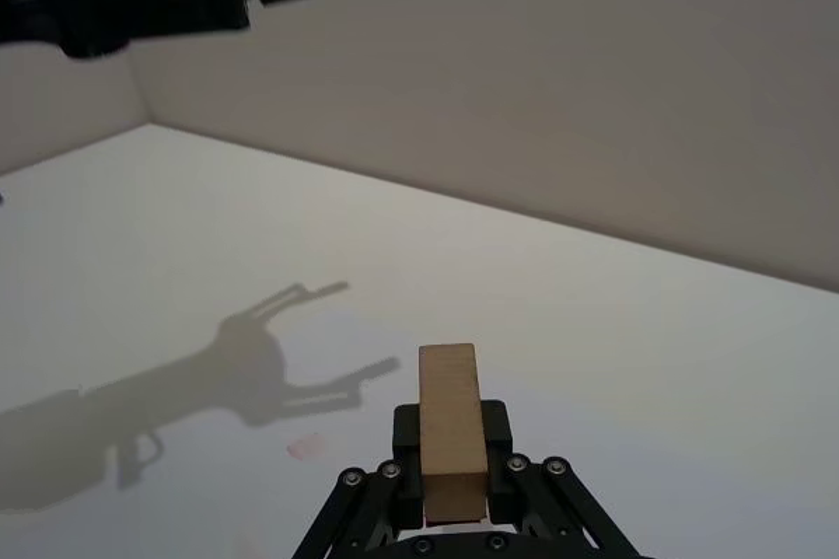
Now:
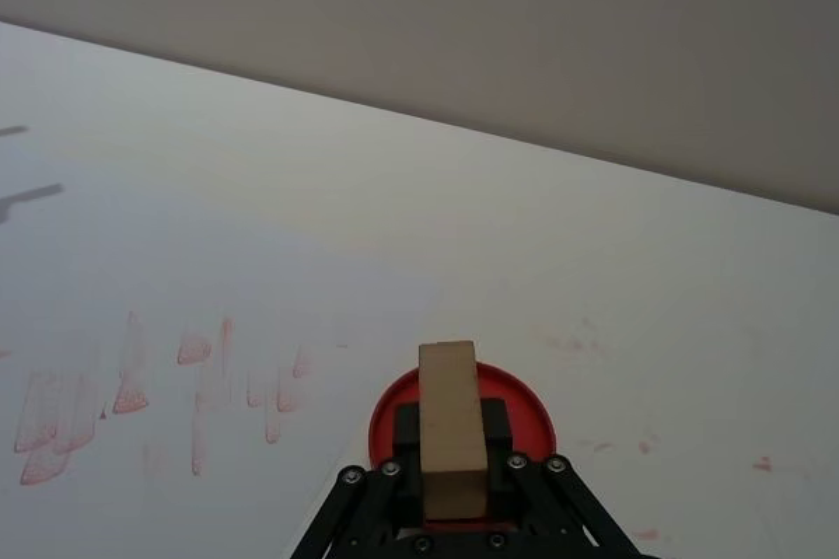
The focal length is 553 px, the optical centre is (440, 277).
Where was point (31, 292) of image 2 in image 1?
hidden
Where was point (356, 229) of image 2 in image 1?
[701, 439]
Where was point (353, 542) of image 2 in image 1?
on the gripper
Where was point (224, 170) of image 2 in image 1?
[535, 346]
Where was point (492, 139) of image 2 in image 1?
[826, 310]
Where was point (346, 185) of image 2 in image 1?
[672, 374]
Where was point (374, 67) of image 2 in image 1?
[673, 220]
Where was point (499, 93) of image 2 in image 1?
[835, 257]
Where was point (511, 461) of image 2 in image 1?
on the gripper
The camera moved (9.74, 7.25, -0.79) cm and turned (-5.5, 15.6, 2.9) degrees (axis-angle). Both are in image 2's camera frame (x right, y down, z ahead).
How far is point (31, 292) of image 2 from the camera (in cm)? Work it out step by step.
In image 1: hidden, so can't triangulate
Estimated depth ≈ 24.8 cm
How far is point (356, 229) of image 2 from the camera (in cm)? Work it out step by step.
In image 1: (701, 439)
Lens distortion: small
Corrected for the turn = (701, 439) rotated by (5.5, -15.6, -2.9) degrees = (536, 363)
Parallax in x = 536 - 356 = 180 px
Pixels from centre = 536 - 440 = 96 px
Depth = (focal length * move right - pixels from centre * move ahead) / parallax = (553 * 9.74 - 96 * (-0.79)) / 180 = (5386.22 - (-75.84)) / 180 = 5462.06 / 180 = 30.3 cm
